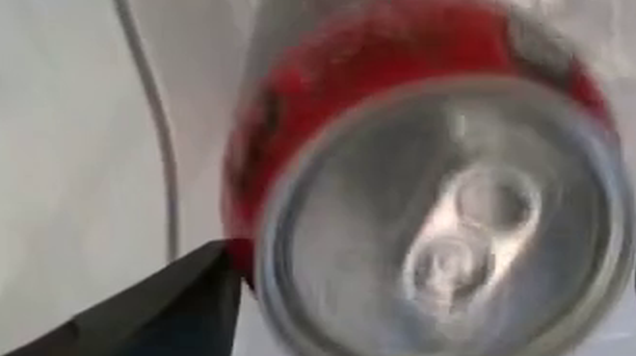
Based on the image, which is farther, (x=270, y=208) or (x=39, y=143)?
(x=39, y=143)

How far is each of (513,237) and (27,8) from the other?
0.176 m

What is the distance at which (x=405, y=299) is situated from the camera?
0.105m

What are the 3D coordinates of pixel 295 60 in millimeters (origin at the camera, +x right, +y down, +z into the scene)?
(-3, -19, 104)

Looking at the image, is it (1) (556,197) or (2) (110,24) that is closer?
(1) (556,197)

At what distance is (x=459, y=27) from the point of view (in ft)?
0.314

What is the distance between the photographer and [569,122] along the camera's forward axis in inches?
3.64

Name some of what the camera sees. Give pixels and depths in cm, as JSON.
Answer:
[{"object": "red can", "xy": [426, 189], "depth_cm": 9.7}]

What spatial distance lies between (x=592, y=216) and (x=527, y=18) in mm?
126

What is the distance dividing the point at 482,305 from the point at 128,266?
197 millimetres

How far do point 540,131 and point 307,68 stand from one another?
3.8 centimetres

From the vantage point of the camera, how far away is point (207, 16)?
0.686 ft

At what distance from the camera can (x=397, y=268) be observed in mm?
102

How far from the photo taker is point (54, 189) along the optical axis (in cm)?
24.9

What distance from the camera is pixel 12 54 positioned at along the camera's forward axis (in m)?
0.218

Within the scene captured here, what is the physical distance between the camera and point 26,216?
25.7cm

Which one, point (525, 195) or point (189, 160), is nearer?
point (525, 195)

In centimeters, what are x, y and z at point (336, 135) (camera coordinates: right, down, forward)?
(0.3, -0.6, 9.3)
